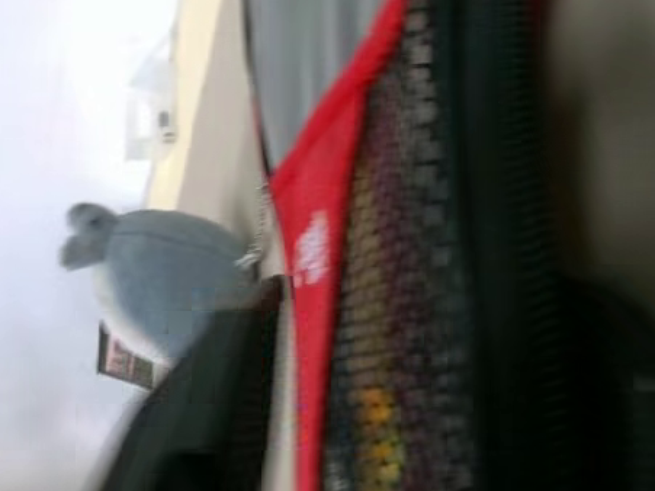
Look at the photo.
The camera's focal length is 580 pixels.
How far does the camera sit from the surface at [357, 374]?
110 millimetres
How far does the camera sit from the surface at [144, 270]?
271 millimetres
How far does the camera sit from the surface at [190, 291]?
280 millimetres
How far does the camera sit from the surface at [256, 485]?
83 millimetres
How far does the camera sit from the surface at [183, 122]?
536 millimetres
